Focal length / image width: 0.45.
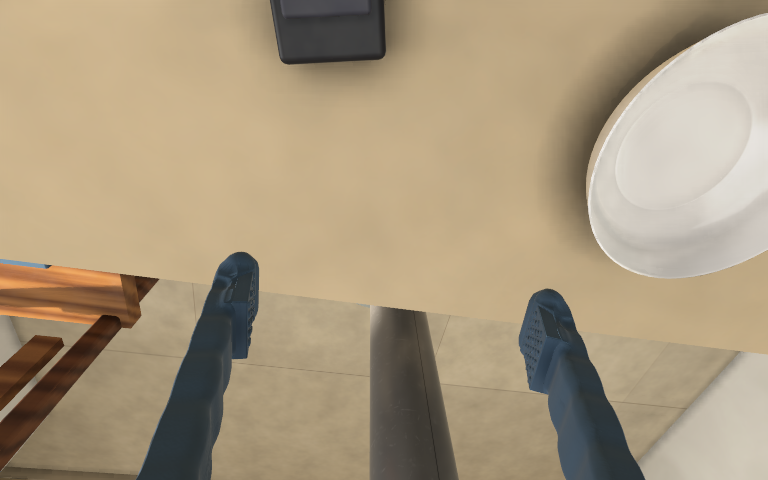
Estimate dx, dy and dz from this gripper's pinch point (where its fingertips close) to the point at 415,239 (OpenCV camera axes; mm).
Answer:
(30, -29, 224)

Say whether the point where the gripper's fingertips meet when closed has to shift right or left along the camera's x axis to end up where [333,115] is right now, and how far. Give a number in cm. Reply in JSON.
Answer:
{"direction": "left", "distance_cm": 5.0}

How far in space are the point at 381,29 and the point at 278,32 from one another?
0.241ft

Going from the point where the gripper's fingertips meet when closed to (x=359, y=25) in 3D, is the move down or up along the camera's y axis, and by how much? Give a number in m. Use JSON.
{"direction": "up", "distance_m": 0.181}

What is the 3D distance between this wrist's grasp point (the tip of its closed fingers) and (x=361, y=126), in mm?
212

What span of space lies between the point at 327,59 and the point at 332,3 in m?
0.036

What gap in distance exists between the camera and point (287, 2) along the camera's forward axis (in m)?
0.244

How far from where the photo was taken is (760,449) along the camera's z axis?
151.0cm

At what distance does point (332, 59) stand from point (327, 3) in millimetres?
35

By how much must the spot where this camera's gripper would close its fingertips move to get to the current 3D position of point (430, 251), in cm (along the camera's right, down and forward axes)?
(4.8, -1.6, 23.2)

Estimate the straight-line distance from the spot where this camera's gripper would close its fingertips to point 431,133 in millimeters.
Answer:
215

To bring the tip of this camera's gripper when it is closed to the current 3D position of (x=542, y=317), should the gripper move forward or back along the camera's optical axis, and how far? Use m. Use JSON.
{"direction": "back", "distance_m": 0.025}

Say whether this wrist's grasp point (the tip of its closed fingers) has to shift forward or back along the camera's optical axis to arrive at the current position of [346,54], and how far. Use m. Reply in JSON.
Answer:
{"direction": "forward", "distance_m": 0.092}

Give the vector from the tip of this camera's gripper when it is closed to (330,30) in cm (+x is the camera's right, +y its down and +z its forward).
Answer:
(-4.2, -17.8, 8.4)

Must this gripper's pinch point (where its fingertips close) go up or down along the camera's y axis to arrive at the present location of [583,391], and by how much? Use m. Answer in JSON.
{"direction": "down", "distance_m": 0.018}

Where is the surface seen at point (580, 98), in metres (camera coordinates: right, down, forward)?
(0.178, -0.129, 0.330)

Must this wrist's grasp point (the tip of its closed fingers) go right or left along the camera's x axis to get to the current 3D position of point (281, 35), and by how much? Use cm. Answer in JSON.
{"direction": "left", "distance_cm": 7.7}

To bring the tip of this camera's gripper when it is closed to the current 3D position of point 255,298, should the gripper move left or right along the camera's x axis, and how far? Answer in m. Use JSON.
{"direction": "left", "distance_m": 0.062}

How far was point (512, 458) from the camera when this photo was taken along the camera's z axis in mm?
2007

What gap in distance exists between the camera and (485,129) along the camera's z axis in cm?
34.1
